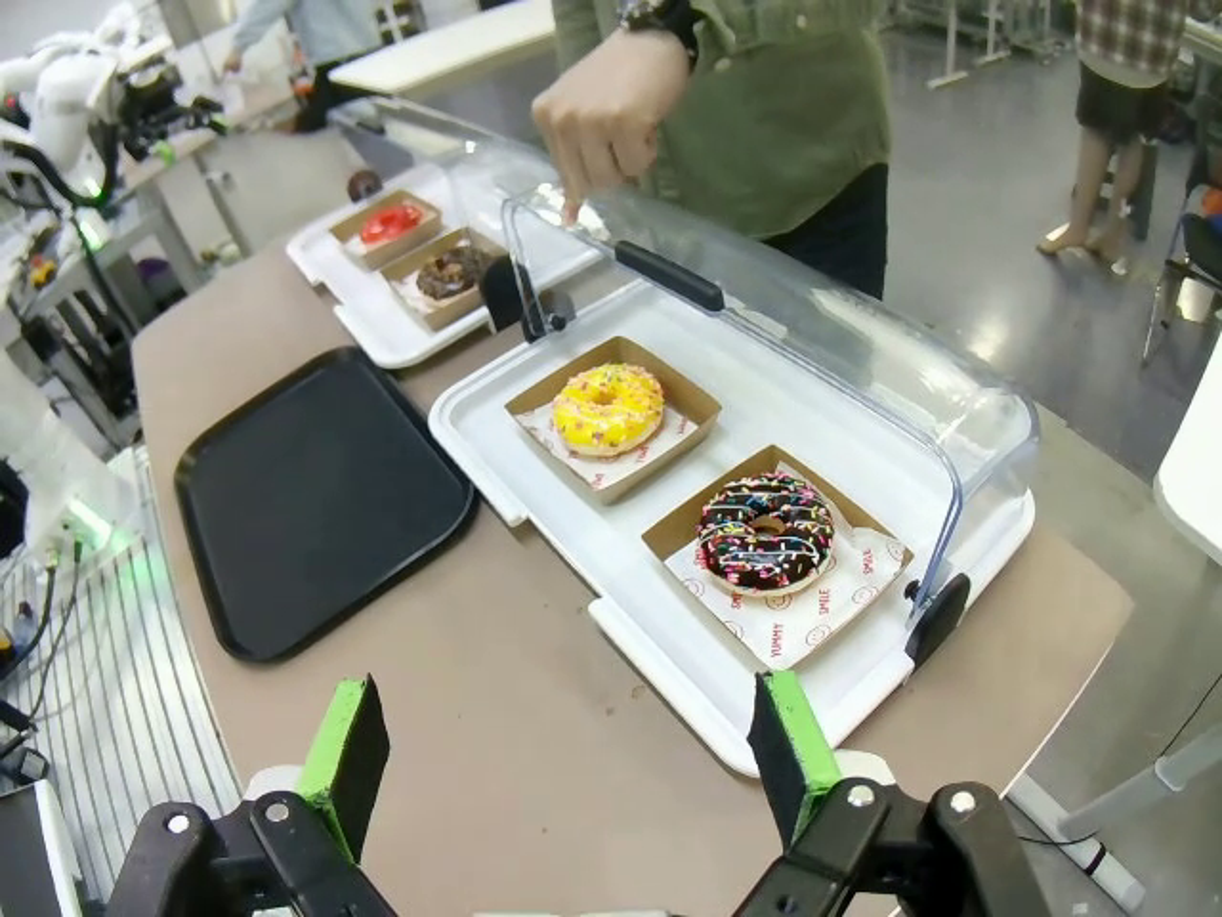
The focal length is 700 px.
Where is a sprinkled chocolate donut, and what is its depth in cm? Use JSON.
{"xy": [766, 530], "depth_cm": 45.6}
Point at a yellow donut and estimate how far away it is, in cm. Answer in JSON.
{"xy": [608, 409], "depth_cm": 54.2}
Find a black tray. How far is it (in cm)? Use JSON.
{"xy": [319, 491], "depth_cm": 62.7}
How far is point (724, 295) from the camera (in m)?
0.40
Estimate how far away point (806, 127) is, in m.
0.62
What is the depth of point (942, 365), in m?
0.34
